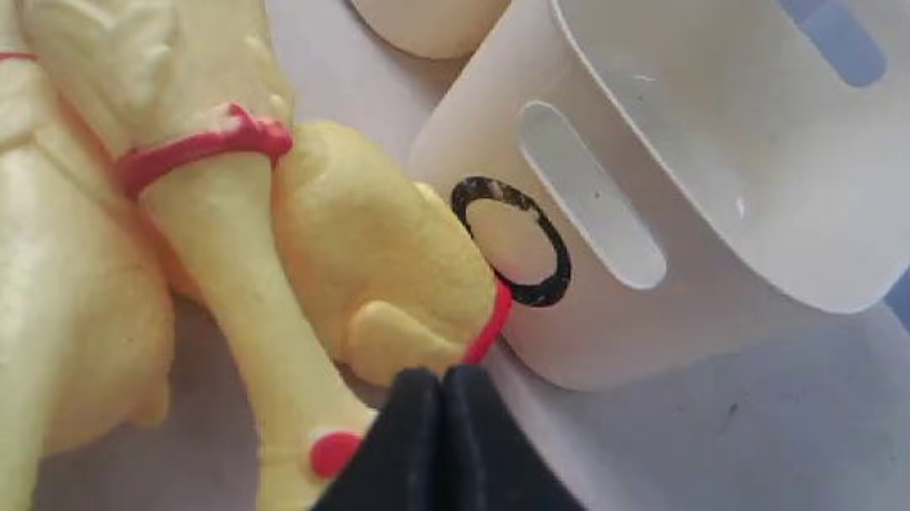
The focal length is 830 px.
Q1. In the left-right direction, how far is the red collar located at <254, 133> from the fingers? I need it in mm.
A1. From here, 56 millimetres to the left.

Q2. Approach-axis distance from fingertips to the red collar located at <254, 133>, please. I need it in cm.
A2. It's 13.9 centimetres.

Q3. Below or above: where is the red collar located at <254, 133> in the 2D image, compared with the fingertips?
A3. In the 2D image, the red collar located at <254, 133> is above the fingertips.

